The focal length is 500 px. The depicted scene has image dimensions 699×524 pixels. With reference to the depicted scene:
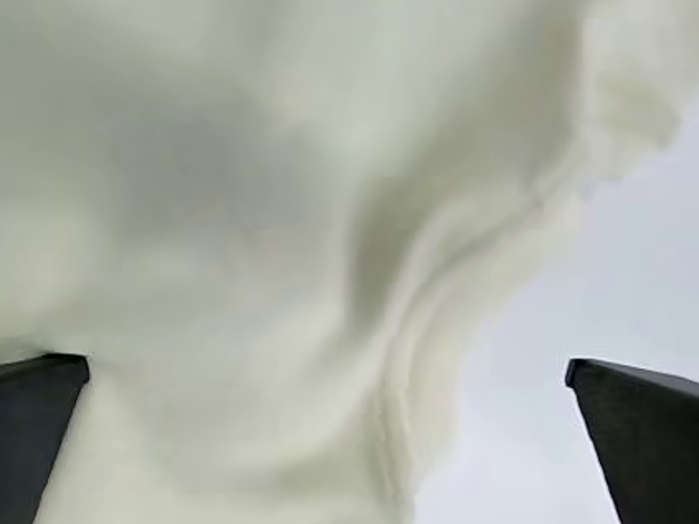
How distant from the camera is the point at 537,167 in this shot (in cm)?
15.3

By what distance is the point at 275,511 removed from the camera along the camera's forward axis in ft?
0.394

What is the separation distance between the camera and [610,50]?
0.166m

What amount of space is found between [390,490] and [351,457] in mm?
18

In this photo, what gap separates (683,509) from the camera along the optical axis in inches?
2.58

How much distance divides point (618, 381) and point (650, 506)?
20mm

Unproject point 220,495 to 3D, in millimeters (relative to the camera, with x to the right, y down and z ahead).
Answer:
(-31, 56, 113)

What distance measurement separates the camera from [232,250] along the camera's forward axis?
105 millimetres

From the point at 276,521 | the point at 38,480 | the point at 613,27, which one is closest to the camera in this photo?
the point at 38,480

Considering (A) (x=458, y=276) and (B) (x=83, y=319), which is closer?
(B) (x=83, y=319)

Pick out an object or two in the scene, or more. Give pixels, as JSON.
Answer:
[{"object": "T-shirt", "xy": [218, 161]}]

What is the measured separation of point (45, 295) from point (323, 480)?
0.080 meters

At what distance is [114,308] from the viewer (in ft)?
0.309

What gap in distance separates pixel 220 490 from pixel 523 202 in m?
0.114

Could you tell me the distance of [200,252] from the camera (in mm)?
101

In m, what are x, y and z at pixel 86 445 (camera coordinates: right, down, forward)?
(-0.054, 0.037, 0.097)

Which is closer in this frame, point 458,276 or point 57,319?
point 57,319

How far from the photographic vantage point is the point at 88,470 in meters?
0.097
